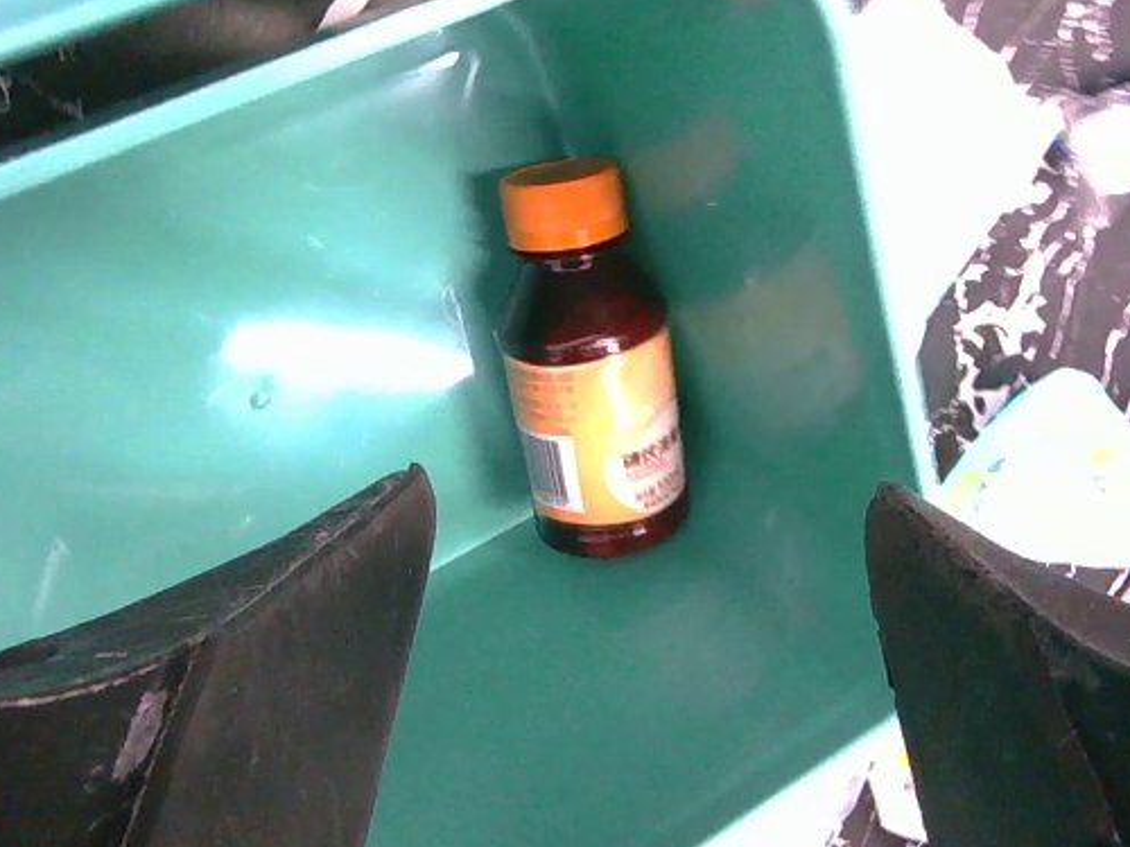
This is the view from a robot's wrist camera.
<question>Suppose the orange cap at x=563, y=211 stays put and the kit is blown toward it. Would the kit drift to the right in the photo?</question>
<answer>yes</answer>
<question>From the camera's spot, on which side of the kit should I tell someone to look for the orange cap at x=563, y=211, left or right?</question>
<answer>right</answer>
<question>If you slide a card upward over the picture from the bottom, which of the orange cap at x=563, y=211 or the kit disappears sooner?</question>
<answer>the kit</answer>
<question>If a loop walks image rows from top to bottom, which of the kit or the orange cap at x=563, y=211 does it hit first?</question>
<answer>the orange cap</answer>
